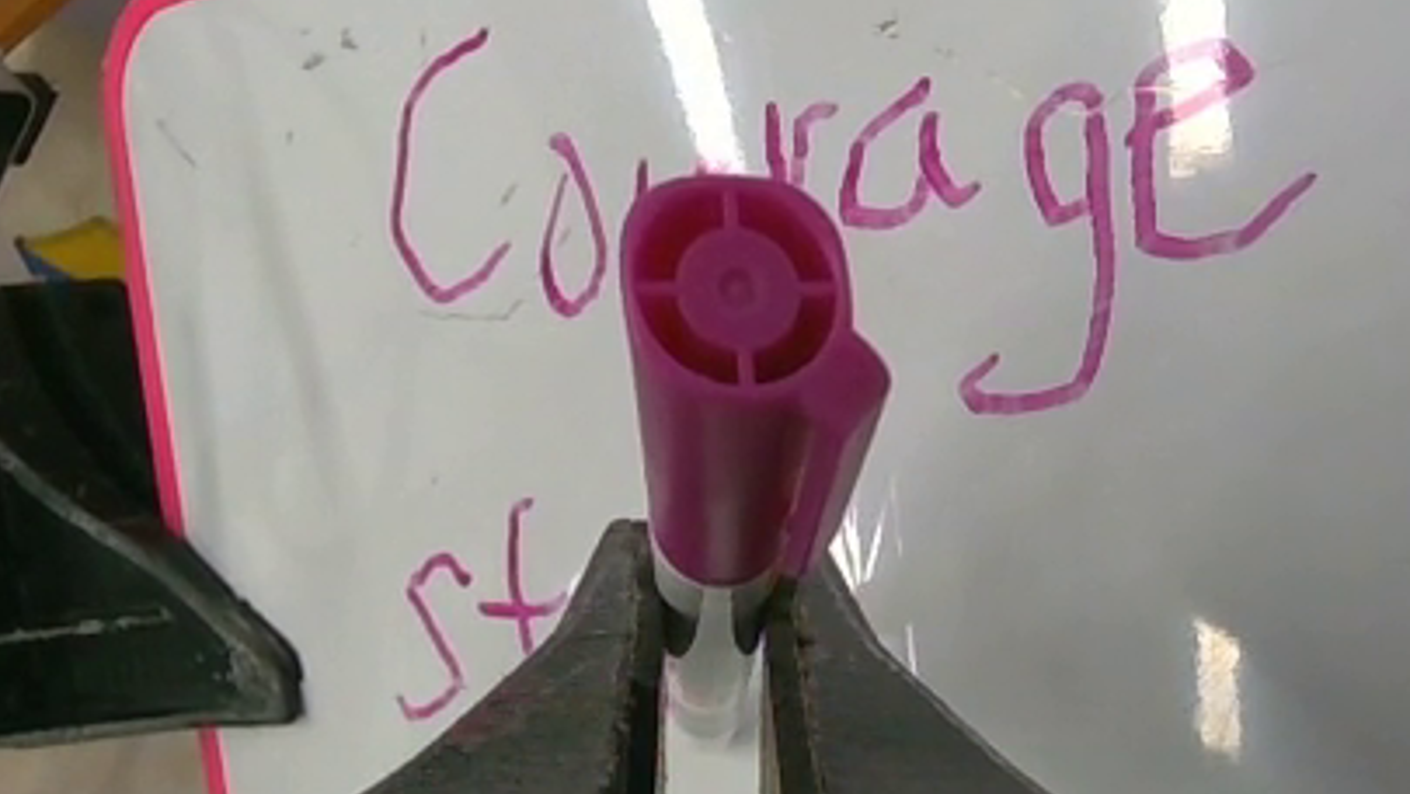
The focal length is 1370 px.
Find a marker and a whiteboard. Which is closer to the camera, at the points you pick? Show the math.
Marker: pixel (760, 391), depth ~ 7.1 cm
Whiteboard: pixel (1335, 40), depth ~ 15.9 cm
Compare the depths: 7.1 < 15.9
Closer to the camera: marker
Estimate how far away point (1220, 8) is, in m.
0.165
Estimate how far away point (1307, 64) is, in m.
0.161
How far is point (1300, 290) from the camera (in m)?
0.164
